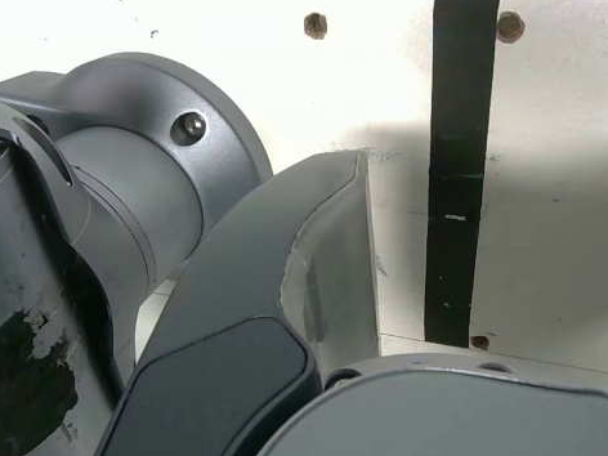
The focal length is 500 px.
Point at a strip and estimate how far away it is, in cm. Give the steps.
Position in the image: (457, 164)
Opposite edges: (429, 166), (484, 171)
Apparent size = sqrt((484 - 429)^2 + (171 - 166)^2) = 55 px
Real size: about 2.0 cm
Depth = focal length * real size / apparent size = 500 * 2.0 / 55 = 18.2 cm
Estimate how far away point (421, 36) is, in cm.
16.4
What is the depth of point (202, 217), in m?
0.197
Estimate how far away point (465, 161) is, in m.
0.182
